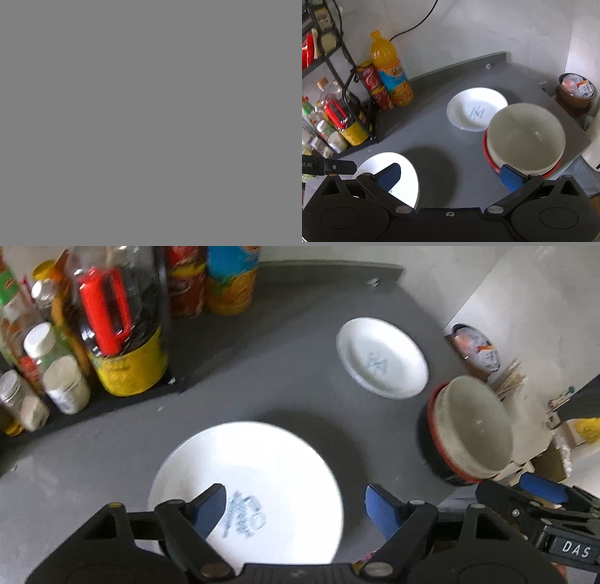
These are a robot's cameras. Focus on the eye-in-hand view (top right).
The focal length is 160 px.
please estimate depth for the small plate at <475, 108>
Reply in plain English.
Roughly 17.9 inches from the viewpoint.
How far from the camera would you say the nested bowls at <525, 135> is? Reply in plain English.
Roughly 11.9 inches.
Estimate how far from the lens the brown pot at <575, 94> is. Reply in plain English.
That's 23.0 inches.
Need depth of the point at <460, 140> from the camera. Reply in plain English.
The point at <460, 140> sits about 15.7 inches away.
Check: the orange drink bottle at <391, 73> nearer than 20 inches to camera?
Yes.
At what distance from the camera does the point at <479, 20> appear? Reply in plain English.
Roughly 19.2 inches from the viewpoint.
Estimate the distance from the camera to the point at <492, 21>. Reply in plain English.
Its depth is about 19.7 inches.
Let me check the distance from the nested bowls at <525, 135> to the small plate at <475, 108>. Reply in plain English.
Approximately 7.4 inches.
